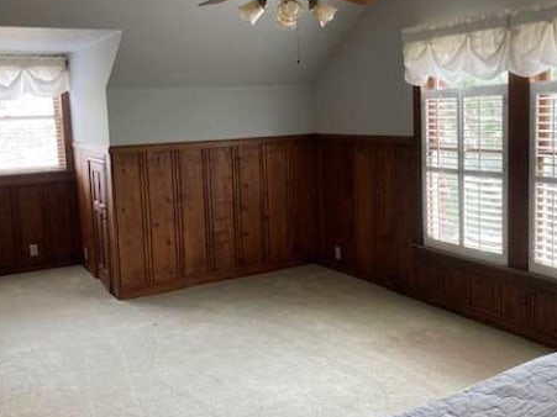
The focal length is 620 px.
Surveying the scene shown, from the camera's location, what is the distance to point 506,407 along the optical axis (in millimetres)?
2022

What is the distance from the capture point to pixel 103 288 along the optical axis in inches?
232

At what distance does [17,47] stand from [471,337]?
15.8 feet

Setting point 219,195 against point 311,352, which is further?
point 219,195

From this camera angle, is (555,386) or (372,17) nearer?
(555,386)

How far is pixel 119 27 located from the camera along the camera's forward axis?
15.6ft

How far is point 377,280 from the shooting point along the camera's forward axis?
5605 mm

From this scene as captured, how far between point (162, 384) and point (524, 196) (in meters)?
2.59

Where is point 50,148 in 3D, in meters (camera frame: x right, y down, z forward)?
(-2.41, -0.63, 6.67)

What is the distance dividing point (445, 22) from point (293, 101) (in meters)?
2.09

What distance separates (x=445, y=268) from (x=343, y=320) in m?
0.88

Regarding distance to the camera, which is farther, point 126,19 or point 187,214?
point 187,214

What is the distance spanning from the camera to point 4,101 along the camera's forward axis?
641cm

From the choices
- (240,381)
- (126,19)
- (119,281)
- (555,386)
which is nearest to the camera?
(555,386)

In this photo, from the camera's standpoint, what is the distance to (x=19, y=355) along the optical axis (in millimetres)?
4304

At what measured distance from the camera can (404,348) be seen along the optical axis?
415 cm

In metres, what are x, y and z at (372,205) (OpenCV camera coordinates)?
(0.84, -0.03, 5.56)

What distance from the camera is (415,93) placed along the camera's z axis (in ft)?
15.9

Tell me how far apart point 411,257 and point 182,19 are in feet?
8.71

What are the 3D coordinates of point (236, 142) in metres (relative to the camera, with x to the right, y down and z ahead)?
(-0.40, -0.63, 5.92)

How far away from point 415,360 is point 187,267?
8.42ft

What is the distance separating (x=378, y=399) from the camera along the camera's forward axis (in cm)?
347

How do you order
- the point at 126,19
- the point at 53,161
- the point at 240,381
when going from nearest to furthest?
the point at 240,381 < the point at 126,19 < the point at 53,161
